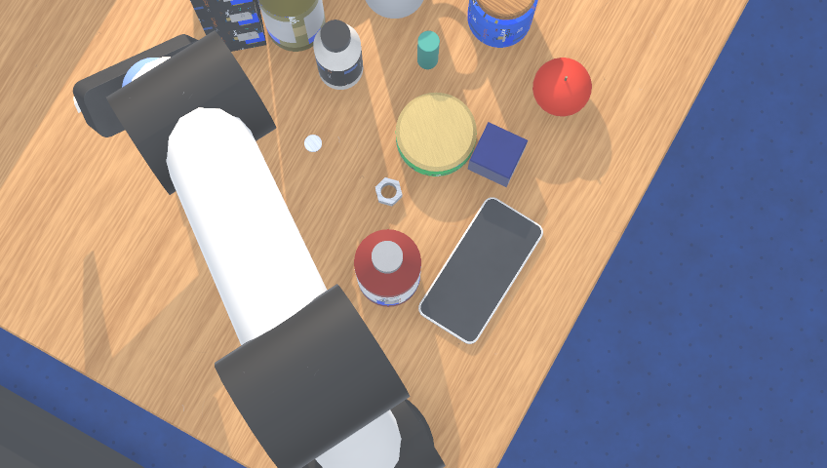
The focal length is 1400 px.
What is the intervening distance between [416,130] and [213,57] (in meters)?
0.334

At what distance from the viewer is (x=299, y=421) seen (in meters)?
1.007

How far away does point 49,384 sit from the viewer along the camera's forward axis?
2.128 meters

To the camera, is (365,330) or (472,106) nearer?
(365,330)

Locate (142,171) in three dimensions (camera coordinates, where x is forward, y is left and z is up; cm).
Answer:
(149.2, 28.8, 6.7)

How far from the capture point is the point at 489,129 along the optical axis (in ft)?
4.775

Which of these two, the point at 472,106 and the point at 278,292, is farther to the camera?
the point at 472,106

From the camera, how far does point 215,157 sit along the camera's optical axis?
1.141 m

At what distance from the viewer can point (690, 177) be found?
2187 mm

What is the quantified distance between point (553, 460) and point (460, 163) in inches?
31.07

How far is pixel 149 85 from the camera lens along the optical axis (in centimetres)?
118.3

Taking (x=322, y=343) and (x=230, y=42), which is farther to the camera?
(x=230, y=42)

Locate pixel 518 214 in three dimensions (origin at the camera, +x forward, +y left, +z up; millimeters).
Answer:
(1479, -111, 21)

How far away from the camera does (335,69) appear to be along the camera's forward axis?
1.431 metres

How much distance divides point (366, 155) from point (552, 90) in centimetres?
21.0

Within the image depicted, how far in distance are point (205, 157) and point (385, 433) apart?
0.273 meters

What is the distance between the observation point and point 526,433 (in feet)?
6.961
